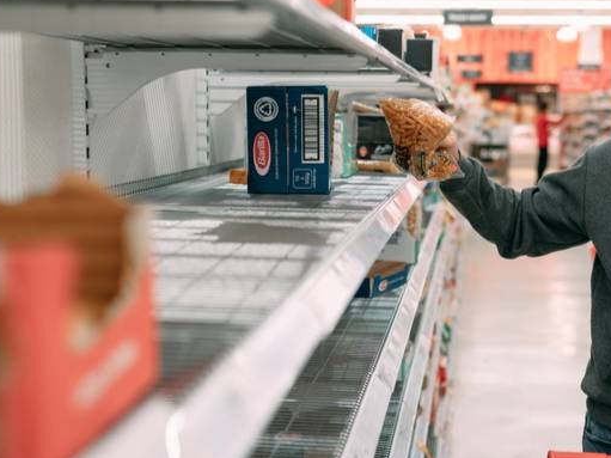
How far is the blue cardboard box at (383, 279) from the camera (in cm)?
312.3
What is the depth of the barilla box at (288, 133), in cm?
249.6
